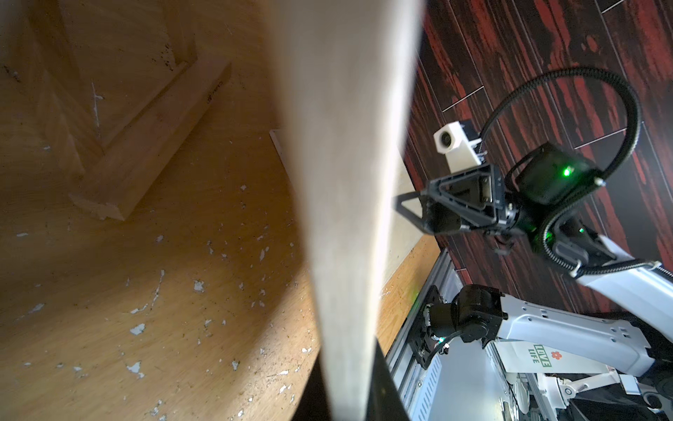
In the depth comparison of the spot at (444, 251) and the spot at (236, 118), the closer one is the spot at (236, 118).
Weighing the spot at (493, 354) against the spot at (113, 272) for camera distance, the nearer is the spot at (113, 272).
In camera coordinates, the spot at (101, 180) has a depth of 8 in.
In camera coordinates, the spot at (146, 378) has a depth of 7 in.
